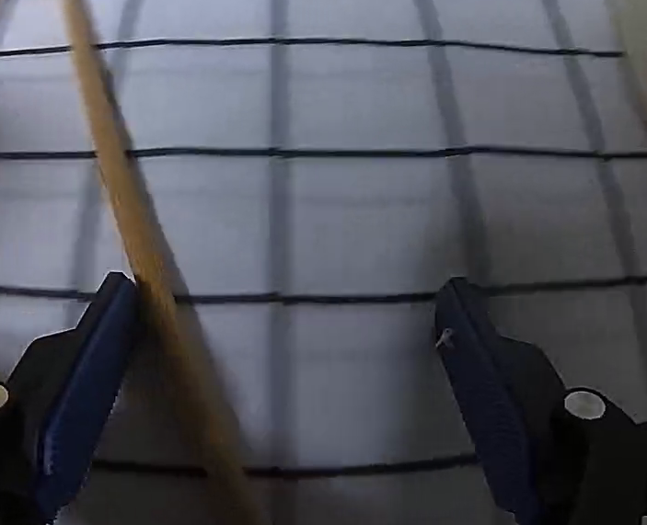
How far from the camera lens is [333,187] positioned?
5.46 inches

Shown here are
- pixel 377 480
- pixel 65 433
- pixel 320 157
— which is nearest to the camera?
pixel 65 433

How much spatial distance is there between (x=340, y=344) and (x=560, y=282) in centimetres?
5.7

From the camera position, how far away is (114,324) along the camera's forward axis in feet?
0.335

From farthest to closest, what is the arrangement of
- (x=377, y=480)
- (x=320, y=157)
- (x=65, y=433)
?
(x=320, y=157) → (x=377, y=480) → (x=65, y=433)

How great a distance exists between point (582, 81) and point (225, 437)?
0.472 ft

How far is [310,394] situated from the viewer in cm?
11.9

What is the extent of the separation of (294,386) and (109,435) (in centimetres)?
4.1

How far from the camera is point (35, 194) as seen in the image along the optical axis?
0.131 m

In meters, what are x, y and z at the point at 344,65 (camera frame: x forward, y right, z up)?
(0.154, 0.006, 0.055)

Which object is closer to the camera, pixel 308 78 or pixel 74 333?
pixel 74 333

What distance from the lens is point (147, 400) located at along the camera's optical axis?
0.116 meters

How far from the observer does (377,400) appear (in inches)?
4.73

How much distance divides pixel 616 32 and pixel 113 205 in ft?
0.563

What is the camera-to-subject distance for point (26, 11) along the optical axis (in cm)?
15.4

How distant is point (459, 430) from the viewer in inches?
4.66

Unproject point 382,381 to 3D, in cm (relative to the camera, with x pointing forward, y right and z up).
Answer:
(12.2, 1.3, -2.6)

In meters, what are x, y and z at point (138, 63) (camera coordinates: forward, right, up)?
(0.149, -0.053, 0.056)

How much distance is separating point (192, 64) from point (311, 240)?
63mm

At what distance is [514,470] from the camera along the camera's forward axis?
78 mm

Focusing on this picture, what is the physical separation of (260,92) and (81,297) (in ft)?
0.236

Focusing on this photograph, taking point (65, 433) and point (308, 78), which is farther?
point (308, 78)

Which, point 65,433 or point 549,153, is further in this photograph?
point 549,153
